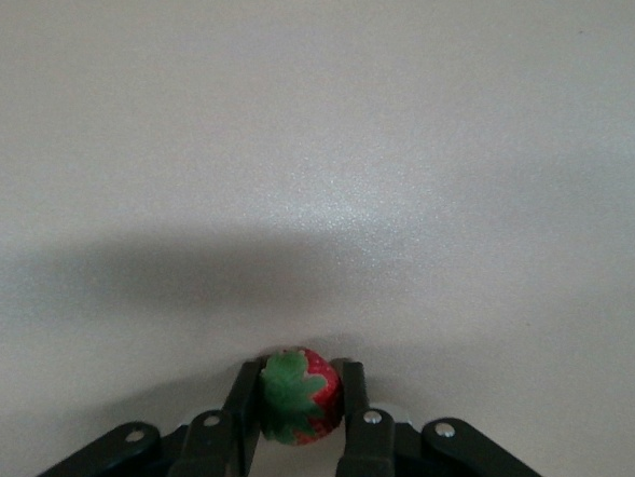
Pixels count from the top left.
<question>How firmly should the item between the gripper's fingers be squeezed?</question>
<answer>Gently, to avoid crushing it</answer>
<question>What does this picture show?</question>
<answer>A black robotic gripper holds a red and green strawberry between its two fingers above a plain, light-coloured surface.</answer>
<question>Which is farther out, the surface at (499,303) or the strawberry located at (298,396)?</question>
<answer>the surface at (499,303)</answer>
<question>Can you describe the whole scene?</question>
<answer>Two black gripper fingers with silver screws reach in from the bottom edge, with a strawberry between them. Behind them is a plain greyish-white surface with soft shadows and a faint shiny patch near the middle. The rest of the surface is essentially empty.</answer>
